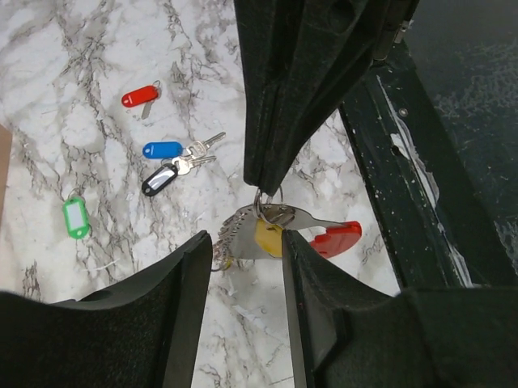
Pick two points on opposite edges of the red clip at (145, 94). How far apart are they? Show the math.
Real size ~ 5.1 cm
Opposite edges: (122, 103), (159, 89)
Size in the image = sqrt((159 - 122)**2 + (103 - 89)**2) = 40 px
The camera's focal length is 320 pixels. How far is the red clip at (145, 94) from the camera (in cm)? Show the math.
Distance = focal length * real size / size in the image = 320 * 5.1 / 40 = 40.8 cm
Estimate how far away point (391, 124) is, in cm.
41.7
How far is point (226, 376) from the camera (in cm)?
29.7
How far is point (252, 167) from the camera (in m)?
0.138
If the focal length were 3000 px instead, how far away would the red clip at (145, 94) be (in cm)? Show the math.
Distance = focal length * real size / size in the image = 3000 * 5.1 / 40 = 382.5 cm
